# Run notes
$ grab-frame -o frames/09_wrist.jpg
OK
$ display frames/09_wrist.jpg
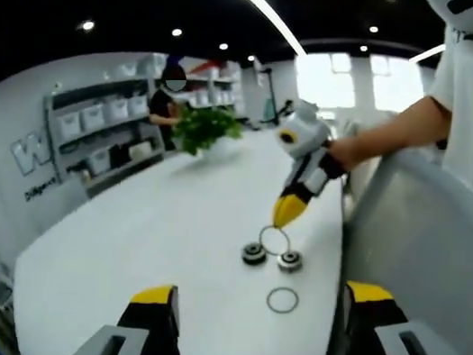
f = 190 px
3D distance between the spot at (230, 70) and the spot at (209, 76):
109.8cm
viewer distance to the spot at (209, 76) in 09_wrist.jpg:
331.6cm
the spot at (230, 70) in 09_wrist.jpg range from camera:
412.5cm
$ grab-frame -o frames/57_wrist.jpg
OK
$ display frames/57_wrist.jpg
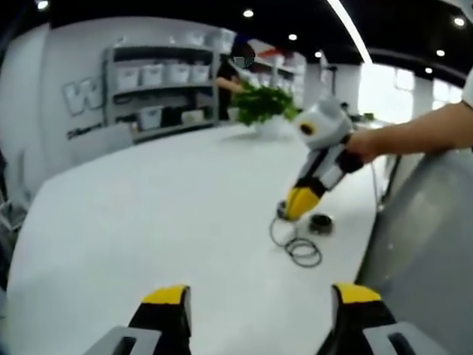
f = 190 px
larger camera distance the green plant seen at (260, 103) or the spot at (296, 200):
The green plant seen at (260, 103)
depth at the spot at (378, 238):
25.7cm
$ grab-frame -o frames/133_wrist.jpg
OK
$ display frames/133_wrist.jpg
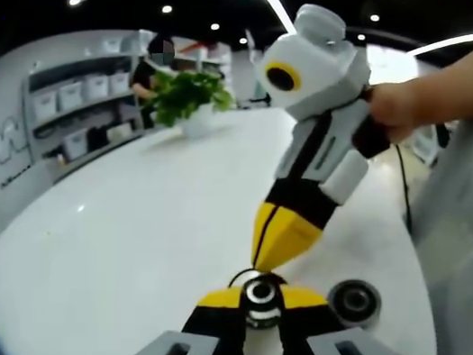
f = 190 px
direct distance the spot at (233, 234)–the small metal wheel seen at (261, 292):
9.3cm
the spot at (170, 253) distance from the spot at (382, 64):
571.0cm
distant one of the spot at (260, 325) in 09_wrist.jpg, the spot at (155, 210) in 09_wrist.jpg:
The spot at (155, 210) in 09_wrist.jpg
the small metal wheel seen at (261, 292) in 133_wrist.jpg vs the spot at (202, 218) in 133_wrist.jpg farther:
The spot at (202, 218) in 133_wrist.jpg
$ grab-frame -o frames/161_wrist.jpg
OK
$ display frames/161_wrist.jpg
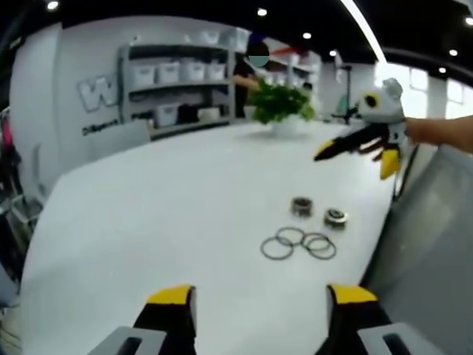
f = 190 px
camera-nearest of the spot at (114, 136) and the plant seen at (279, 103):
The plant seen at (279, 103)
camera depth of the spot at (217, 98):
301.0cm
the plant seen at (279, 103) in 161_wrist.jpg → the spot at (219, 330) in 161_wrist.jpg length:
91.9cm
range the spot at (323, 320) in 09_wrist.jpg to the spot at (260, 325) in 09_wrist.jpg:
8.3cm
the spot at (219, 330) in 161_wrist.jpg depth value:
14.5cm
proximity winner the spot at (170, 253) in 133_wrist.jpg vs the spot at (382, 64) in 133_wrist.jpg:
The spot at (170, 253) in 133_wrist.jpg
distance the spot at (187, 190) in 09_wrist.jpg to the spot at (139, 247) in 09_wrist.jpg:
32.4cm
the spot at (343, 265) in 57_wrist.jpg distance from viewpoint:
20.5cm
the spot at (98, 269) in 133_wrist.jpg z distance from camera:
16.6cm
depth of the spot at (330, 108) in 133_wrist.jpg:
12.4cm
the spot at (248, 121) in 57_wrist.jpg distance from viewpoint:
95.2cm
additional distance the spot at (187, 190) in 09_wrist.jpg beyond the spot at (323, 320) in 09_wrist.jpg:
52.0cm
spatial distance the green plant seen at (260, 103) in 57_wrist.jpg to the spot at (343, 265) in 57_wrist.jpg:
81.9cm
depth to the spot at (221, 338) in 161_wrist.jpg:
13.6cm
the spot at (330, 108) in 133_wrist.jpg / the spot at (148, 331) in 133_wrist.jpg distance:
22.5cm
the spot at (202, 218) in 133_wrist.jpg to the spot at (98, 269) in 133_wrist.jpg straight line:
15.5cm
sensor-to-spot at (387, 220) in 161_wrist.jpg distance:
29.4cm
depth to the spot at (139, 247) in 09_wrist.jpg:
39.8cm
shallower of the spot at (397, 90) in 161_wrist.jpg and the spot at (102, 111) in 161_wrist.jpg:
The spot at (397, 90) in 161_wrist.jpg
